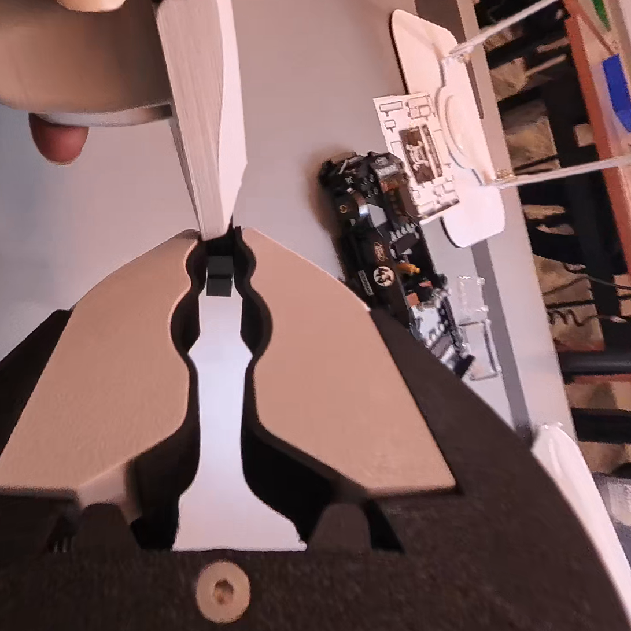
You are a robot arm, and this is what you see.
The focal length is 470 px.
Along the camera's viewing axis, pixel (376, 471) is 0.07 m out.
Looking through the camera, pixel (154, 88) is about 0.09 m away.
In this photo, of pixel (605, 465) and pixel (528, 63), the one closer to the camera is pixel (528, 63).
